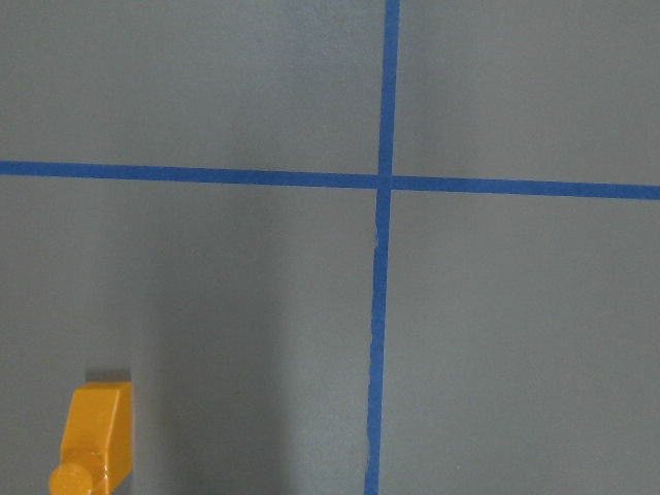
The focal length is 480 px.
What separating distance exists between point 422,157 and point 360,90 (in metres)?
0.06

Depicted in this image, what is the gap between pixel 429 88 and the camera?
1.099ft

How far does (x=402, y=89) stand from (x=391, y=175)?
0.06 meters

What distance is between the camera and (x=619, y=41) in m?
0.34

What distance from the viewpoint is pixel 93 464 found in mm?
295

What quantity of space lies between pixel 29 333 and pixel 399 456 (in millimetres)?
276

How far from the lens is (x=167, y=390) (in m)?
0.34

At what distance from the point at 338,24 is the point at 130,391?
297 mm

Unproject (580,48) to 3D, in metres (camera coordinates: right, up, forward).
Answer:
(0.175, 0.139, 0.335)

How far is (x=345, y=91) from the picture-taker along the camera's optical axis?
0.34 metres

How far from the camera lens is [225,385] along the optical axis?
33.7cm

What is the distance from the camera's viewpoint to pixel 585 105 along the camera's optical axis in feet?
1.10

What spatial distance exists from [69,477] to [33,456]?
0.251 ft

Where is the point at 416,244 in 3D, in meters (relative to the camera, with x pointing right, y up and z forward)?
(0.060, 0.001, 0.336)

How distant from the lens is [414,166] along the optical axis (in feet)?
1.10

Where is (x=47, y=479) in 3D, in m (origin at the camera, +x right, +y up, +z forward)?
(-0.202, -0.166, 0.337)

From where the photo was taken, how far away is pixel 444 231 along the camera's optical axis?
13.23 inches

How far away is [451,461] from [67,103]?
1.215 ft
